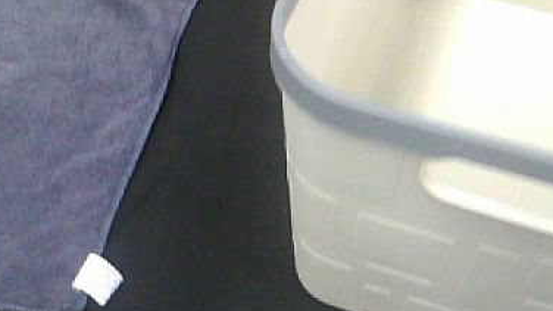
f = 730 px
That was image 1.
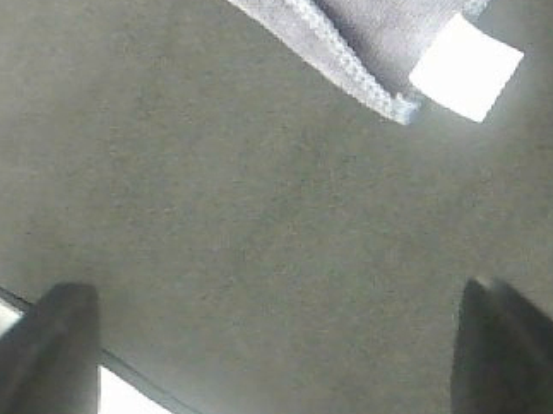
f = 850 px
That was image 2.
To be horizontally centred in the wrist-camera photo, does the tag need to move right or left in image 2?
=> left
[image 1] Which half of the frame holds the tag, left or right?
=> left
